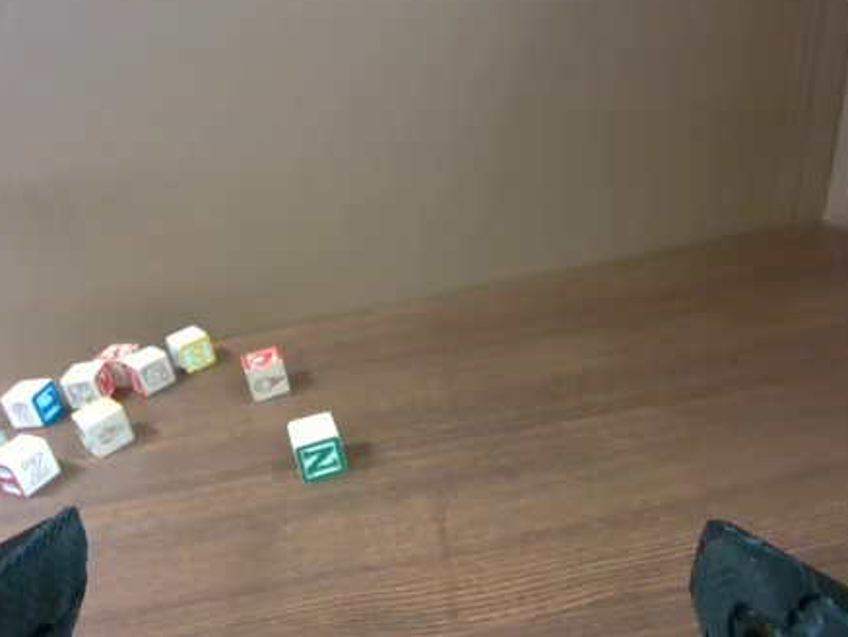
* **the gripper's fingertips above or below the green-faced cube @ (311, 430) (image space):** below
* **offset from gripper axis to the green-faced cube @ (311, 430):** 5 cm left and 16 cm down
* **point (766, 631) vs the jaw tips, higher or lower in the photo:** lower
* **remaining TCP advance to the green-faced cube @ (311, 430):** 27 cm
